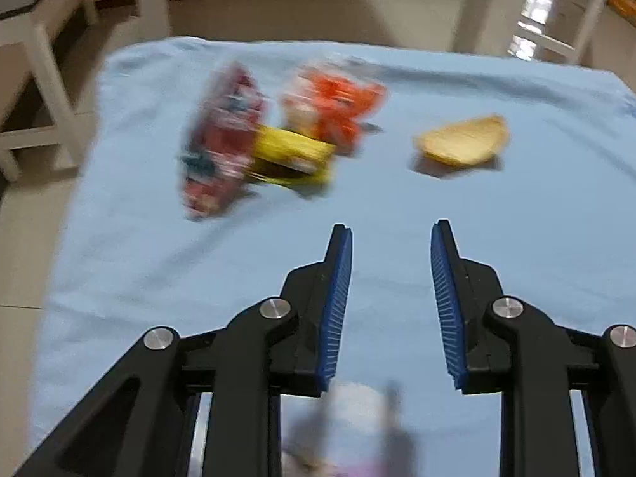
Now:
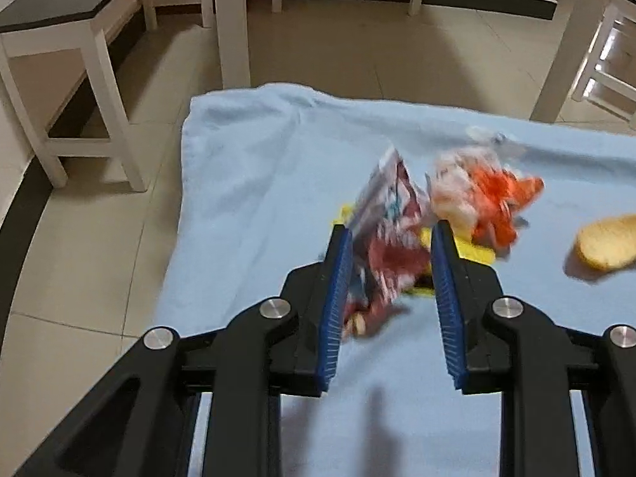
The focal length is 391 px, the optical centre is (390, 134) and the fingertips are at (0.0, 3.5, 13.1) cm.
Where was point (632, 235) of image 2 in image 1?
[483, 135]
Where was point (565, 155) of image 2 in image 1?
[424, 73]
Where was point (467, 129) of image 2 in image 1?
[327, 56]
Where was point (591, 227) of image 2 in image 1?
[440, 129]
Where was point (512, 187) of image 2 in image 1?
[351, 91]
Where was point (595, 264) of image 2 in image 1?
[444, 160]
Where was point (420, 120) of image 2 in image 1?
[287, 52]
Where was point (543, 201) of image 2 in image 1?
[394, 109]
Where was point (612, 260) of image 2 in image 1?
[461, 157]
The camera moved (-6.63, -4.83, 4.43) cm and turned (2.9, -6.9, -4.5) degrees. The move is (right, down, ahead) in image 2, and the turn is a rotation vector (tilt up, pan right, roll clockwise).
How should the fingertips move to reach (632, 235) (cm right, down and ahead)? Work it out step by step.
In image 1: (483, 135)
Lens distortion: too large to triangulate
Estimated depth ≈ 22.8 cm
Right of the camera ≈ 16.9 cm
Down from the camera ≈ 7.0 cm
From the fingertips = (right, down, depth) − fingertips = (16.9, 7.0, 22.8) − (0.0, 3.5, 13.1) = (16.9, 3.5, 9.7) cm
Between the fingers? no
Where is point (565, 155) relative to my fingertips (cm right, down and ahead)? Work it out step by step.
In image 1: (424, 73)
Lens distortion: too large to triangulate
Estimated depth ≈ 29.0 cm
Right of the camera ≈ 14.0 cm
Down from the camera ≈ 1.7 cm
From the fingertips = (right, down, depth) − fingertips = (14.0, 1.7, 29.0) − (0.0, 3.5, 13.1) = (14.0, -1.8, 15.9) cm
Between the fingers? no
